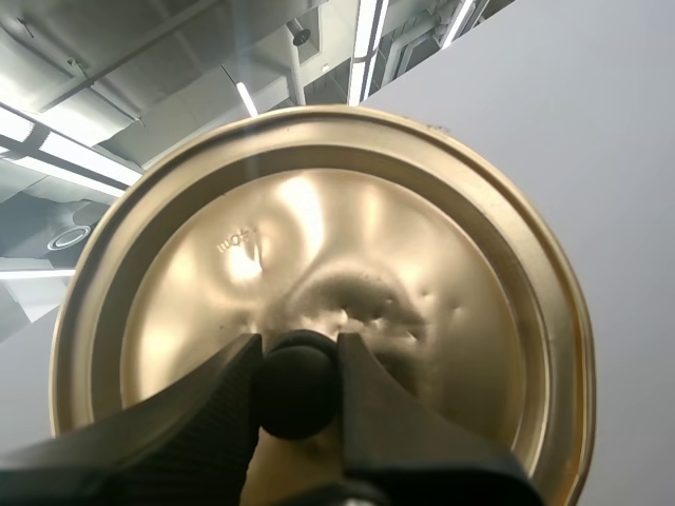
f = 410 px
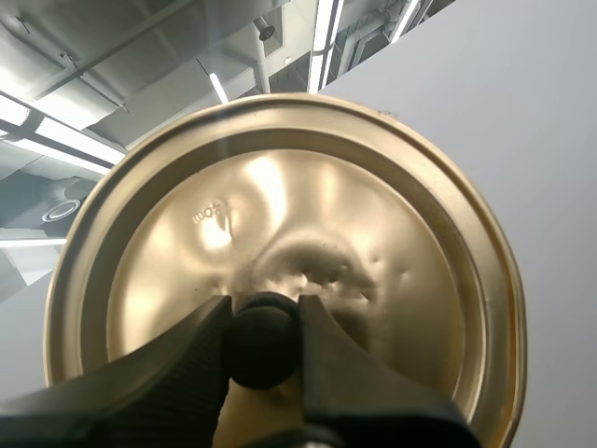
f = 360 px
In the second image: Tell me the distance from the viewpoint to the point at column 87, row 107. The depth is 170.3 cm.
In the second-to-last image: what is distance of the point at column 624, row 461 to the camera 39.4 cm or so.
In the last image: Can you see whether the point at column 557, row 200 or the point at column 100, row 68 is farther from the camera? Farther: the point at column 100, row 68
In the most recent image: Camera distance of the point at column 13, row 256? It's roughly 164.7 cm from the lens.
